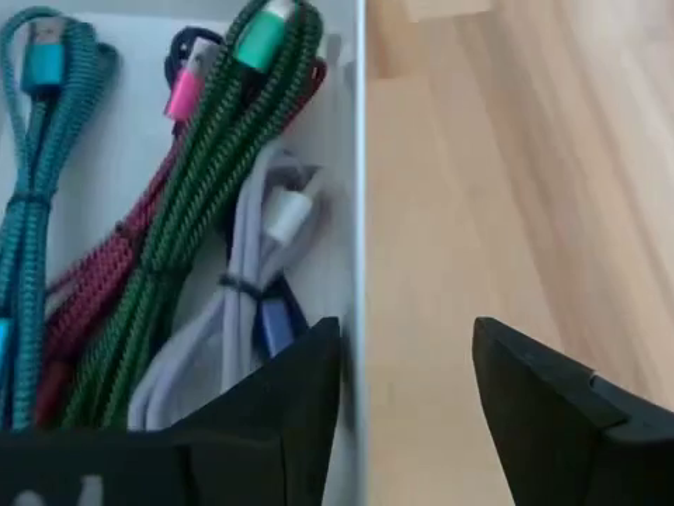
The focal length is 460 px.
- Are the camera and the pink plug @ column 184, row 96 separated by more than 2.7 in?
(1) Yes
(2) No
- 1
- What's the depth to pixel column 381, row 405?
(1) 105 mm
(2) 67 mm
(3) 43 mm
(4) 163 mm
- 4
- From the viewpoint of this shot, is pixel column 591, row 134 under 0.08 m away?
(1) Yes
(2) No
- 2
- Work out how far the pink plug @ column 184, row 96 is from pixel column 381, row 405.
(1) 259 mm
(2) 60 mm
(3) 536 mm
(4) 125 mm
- 4
